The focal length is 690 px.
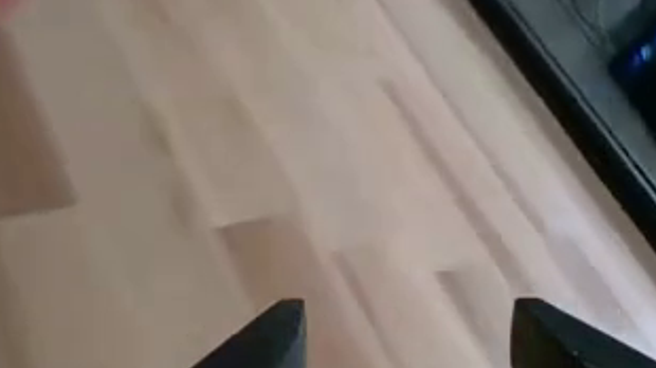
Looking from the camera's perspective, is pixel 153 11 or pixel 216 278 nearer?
pixel 216 278

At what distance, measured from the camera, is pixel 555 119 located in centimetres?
44.6

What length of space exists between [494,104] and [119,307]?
0.27 metres

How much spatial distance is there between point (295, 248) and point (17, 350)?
10.8 centimetres

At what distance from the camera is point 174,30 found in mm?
314

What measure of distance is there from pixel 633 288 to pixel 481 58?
0.567ft

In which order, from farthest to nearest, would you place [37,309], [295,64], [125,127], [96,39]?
[295,64] > [96,39] > [125,127] > [37,309]

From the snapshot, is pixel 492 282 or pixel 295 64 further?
pixel 295 64

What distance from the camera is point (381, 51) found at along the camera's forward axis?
390mm

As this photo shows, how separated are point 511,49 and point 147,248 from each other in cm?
31.7

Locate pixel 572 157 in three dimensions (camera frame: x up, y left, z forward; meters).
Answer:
(0.017, -0.154, 0.427)

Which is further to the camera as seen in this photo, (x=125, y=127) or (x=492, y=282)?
(x=492, y=282)

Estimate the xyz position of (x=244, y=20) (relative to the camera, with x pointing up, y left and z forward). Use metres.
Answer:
(0.081, 0.041, 0.345)

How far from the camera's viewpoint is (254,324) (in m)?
0.10

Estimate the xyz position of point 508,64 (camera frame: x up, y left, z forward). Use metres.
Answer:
(0.080, -0.122, 0.461)

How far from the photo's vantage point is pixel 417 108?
0.37m

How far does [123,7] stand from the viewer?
0.31 metres

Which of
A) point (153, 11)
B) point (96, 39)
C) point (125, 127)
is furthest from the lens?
point (153, 11)

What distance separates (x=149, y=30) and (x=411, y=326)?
0.17 meters

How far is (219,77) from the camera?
0.31 metres

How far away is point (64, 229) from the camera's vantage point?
0.744 ft

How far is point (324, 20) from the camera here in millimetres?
381

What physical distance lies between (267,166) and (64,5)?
10.7 centimetres
